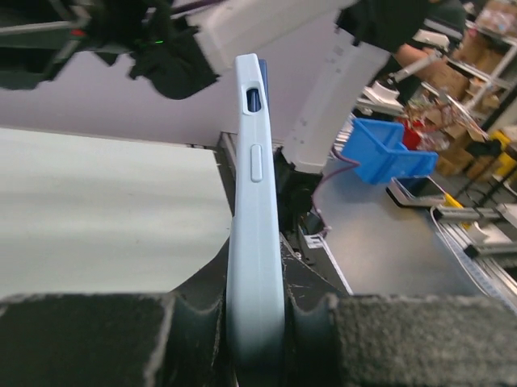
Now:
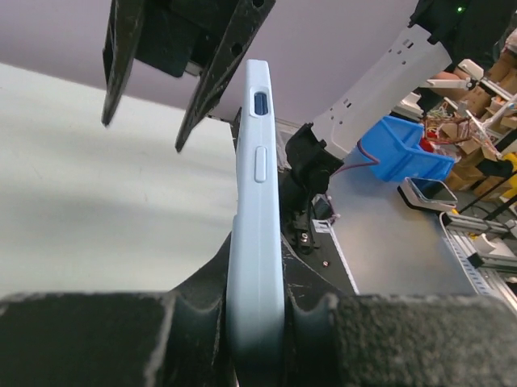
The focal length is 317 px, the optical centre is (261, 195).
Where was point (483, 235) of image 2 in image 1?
[476, 223]
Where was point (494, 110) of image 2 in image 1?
[474, 92]
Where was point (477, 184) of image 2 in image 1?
[468, 166]
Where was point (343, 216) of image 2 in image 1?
[335, 227]
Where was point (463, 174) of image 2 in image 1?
[453, 158]
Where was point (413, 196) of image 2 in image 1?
[401, 195]
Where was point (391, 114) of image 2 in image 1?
[370, 115]
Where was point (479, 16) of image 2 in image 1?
moved
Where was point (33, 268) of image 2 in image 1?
hidden
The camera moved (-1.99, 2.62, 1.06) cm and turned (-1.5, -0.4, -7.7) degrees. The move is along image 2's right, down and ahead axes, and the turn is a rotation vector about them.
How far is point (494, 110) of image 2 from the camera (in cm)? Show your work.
Match in image 1: (474, 92)
Lens distortion: small
Without the rotation = (474, 92) rotated by (1.5, 0.4, 7.7) degrees = (492, 112)
Parallax in x = 492 - 494 = -2 px, too small to triangulate
Depth by eye ≈ 369.5 cm
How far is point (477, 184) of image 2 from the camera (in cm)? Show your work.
Match in image 1: (468, 166)
Lens distortion: small
Without the rotation = (468, 166) rotated by (1.5, 0.4, 7.7) degrees = (474, 186)
Parallax in x = 474 - 477 = -3 px, too small to triangulate
Depth by eye ≈ 354.5 cm
